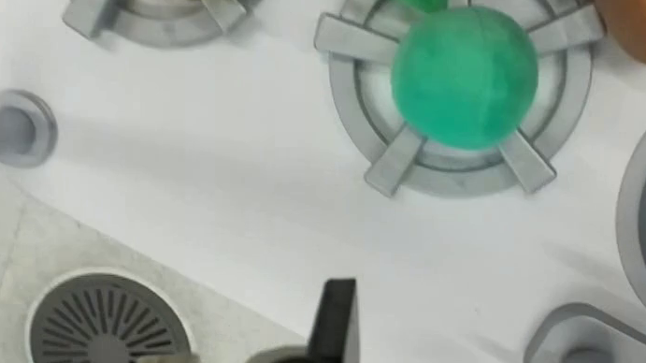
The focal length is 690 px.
The point at (312, 169) or the green ball at pixel (465, 78), which one's closer?
the green ball at pixel (465, 78)
what is distance of the burner at pixel (463, 181) to the camera
No need to be exact.
368 millimeters
Along the viewing direction, how far away is the counter at pixel (229, 182)? No need to be exact.
413 millimeters
For this photo, is the point at (492, 316) or the point at (4, 323) closer to the camera?
the point at (492, 316)
